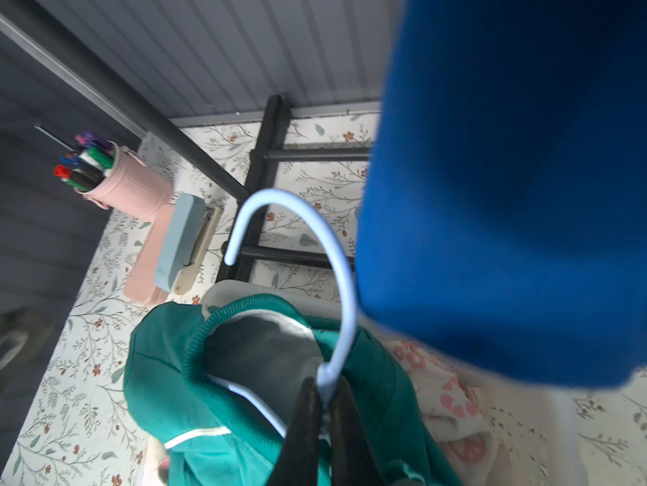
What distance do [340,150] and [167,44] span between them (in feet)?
1.15

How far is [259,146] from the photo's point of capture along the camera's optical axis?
460mm

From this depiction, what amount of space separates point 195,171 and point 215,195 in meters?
0.08

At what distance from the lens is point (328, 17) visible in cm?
37.1

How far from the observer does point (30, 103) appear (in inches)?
19.49

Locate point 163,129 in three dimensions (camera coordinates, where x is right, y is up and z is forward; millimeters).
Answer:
(-169, 113, 292)

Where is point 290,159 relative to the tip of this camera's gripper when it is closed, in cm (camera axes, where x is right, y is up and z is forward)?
(-5.7, 17.6, 34.7)

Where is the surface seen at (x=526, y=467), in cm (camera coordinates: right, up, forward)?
(19.8, -20.2, 26.3)

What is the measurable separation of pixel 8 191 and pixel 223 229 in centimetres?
37.5

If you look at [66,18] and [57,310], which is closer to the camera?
[66,18]

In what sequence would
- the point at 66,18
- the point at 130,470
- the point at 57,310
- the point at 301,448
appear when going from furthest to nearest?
the point at 57,310
the point at 66,18
the point at 130,470
the point at 301,448

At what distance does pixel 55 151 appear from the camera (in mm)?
533

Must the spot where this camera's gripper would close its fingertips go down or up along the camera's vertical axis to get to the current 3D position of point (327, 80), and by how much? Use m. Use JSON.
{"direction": "up", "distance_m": 0.312}

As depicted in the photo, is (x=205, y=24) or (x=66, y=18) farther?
(x=66, y=18)

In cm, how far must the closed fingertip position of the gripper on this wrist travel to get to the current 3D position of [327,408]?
1.1

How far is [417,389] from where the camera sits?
22.9 cm

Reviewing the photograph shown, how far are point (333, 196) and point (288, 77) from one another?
0.23 meters

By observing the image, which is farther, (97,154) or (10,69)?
(10,69)

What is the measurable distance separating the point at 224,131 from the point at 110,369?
444 mm

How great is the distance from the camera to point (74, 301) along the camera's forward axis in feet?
1.91

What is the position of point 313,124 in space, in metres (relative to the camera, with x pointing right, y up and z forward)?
(-0.017, 0.199, 0.486)

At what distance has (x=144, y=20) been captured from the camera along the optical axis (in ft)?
1.42

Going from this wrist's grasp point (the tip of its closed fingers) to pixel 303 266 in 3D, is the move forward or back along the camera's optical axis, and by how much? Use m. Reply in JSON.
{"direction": "forward", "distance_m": 0.311}

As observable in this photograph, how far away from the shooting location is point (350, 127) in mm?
458

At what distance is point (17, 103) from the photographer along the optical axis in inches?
18.92

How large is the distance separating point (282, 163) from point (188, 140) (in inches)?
7.23

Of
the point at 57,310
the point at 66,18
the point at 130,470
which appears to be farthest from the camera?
the point at 57,310
